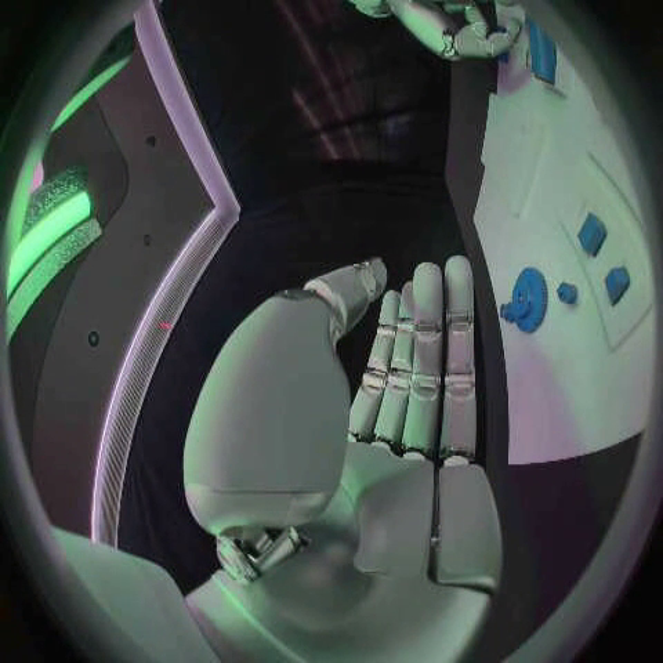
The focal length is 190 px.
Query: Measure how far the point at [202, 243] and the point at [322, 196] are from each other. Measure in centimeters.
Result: Straight-line distance, the point at [202, 243] to the point at [322, 196]: 96 centimeters.
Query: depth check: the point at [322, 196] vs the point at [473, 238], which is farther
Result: Between the point at [322, 196] and the point at [473, 238], the object deeper in the scene is the point at [322, 196].
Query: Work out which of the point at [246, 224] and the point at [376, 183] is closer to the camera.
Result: Between the point at [246, 224] and the point at [376, 183], the lens is nearest to the point at [376, 183].
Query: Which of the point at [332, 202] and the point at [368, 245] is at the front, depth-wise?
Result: Weighing the point at [332, 202] against the point at [368, 245] for camera distance, the nearer is the point at [368, 245].
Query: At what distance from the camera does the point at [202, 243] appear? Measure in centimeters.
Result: The estimated depth of the point at [202, 243] from the camera is 117 centimeters.
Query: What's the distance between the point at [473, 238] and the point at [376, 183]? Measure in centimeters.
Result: The distance separating the point at [473, 238] and the point at [376, 183] is roughly 77 centimeters.
